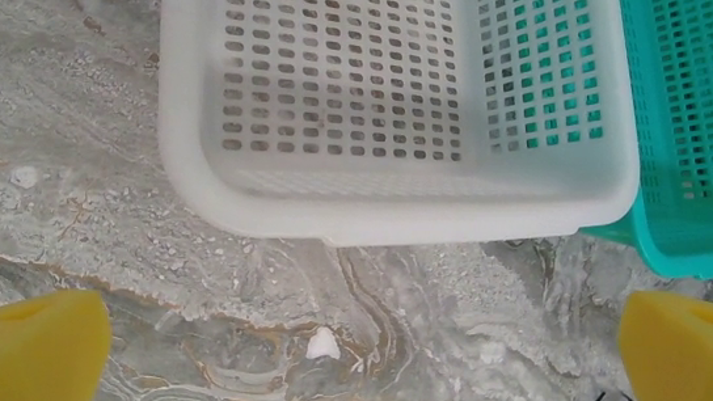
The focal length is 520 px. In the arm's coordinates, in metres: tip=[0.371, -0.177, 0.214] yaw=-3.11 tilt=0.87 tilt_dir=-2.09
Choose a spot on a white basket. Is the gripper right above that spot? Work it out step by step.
White basket: pixel (388, 205)
Where the gripper would land: (156, 287)
Error right in the image ≈ 0.069 m
Error up in the image ≈ 0.034 m
Image right, in the arm's axes = (cos(yaw), sin(yaw)) = (cos(-3.11), sin(-3.11)) = (-1.000, -0.032)
Image up, in the arm's axes = (-sin(yaw), cos(yaw)) = (0.032, -1.000)
Move = error right × image right + error up × image up = 0.069 × (-1.000, -0.032) + 0.034 × (0.032, -1.000) = (-0.068, -0.036) m
New position = tip + move = (0.371, -0.177) + (-0.068, -0.036) = (0.303, -0.213) m
Length of the move = √((-0.068)² + (-0.036)²) = 0.077 m
Lined up (within 0.02 m)? 0.077 ≥ 0.02, so no
